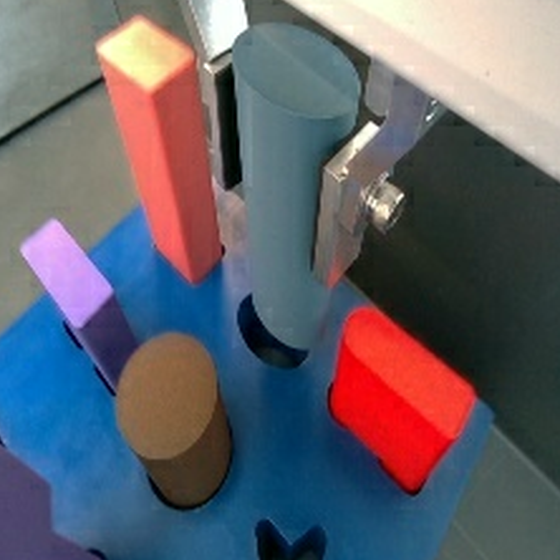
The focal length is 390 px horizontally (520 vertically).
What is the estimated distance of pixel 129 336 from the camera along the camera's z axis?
194 mm

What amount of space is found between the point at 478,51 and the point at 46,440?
0.715 feet

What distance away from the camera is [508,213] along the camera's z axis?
0.686ft

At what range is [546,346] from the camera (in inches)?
8.44

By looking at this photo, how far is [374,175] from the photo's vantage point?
4.30 inches

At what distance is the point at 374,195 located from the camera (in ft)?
0.37

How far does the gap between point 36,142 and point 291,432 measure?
0.34 m

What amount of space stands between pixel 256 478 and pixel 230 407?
30 mm

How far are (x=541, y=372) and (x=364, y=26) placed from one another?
20.4 centimetres

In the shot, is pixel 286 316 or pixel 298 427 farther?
pixel 298 427

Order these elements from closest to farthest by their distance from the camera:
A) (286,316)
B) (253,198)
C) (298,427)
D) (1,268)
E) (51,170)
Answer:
(253,198)
(286,316)
(298,427)
(1,268)
(51,170)

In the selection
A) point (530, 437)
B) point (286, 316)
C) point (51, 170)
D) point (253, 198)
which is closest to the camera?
point (253, 198)

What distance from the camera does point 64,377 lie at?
21.0 centimetres

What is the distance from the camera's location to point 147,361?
15.7 centimetres

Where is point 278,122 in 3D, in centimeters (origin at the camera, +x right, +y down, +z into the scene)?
(0.0, -3.3, 11.0)

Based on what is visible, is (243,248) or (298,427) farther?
(243,248)

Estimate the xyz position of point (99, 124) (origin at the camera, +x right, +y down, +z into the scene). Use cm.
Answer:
(-18.0, -11.6, 38.6)

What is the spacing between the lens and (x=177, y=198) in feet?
0.64

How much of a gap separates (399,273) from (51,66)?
376 millimetres

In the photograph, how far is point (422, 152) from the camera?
0.769ft

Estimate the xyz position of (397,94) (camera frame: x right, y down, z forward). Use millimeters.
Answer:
(29, -34, 98)

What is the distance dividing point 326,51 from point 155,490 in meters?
0.16

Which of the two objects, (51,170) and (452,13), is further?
(51,170)
